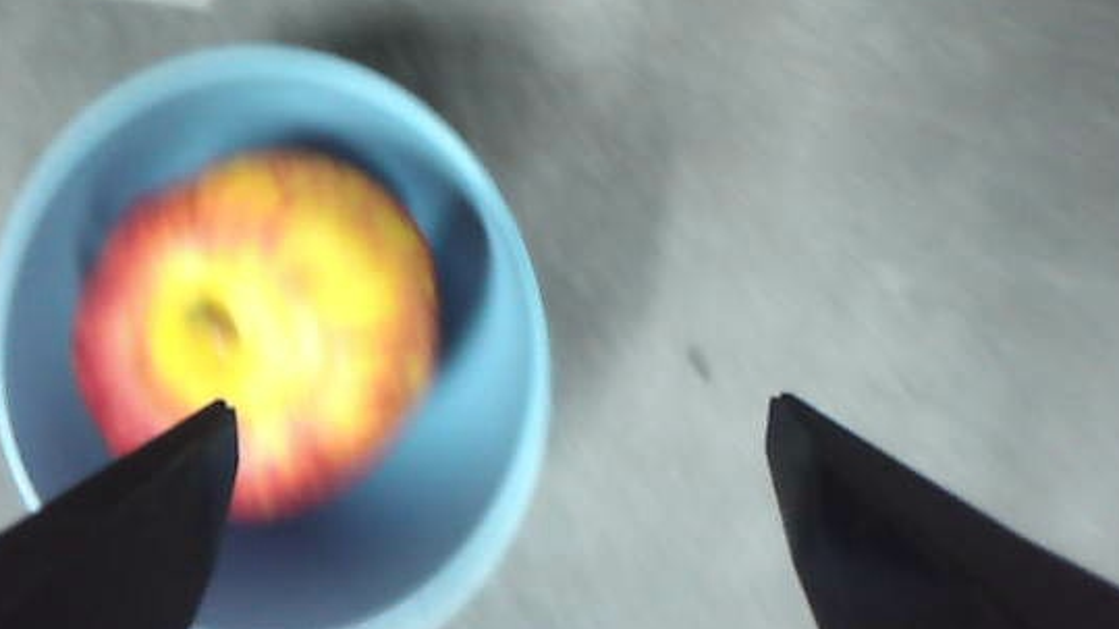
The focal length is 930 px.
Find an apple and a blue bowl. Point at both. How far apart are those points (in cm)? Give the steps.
Apple: at (268, 287), depth ≈ 18.1 cm
Blue bowl: at (320, 594), depth ≈ 19.6 cm
Offset in the image plane ≈ 6.6 cm
Depth offset = 19.6 - 18.1 = 1.5 cm
Distance = √(offset in the image plane² + depth offset²) = √(6.6² + 1.5²) = 6.8 cm
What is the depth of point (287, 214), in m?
0.183
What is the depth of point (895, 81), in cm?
22.6
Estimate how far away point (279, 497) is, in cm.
18.3
